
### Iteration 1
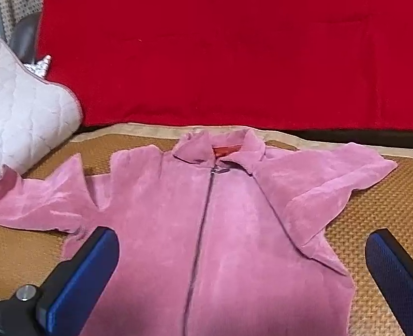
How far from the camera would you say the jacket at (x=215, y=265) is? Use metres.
0.380m
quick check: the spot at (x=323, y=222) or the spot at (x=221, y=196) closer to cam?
the spot at (x=323, y=222)

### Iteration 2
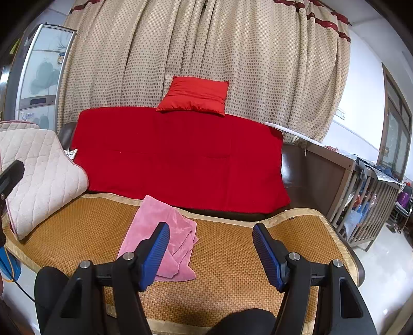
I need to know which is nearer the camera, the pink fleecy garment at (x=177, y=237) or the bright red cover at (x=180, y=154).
the pink fleecy garment
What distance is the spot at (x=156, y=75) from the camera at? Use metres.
0.955m
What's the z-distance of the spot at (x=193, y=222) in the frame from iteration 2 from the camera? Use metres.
0.539m
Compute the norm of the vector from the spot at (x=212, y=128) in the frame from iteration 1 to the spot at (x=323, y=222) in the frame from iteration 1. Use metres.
0.377m
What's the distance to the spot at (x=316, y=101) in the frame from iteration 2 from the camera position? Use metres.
1.057m
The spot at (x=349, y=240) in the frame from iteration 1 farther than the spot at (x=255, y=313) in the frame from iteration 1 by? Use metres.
0.056m
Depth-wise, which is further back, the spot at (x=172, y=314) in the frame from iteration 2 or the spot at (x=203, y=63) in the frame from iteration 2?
the spot at (x=203, y=63) in the frame from iteration 2
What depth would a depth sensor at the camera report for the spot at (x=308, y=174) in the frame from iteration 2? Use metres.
0.911m
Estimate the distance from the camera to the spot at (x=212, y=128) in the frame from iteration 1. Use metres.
0.687m
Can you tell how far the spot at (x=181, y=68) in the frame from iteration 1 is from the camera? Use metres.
0.724m
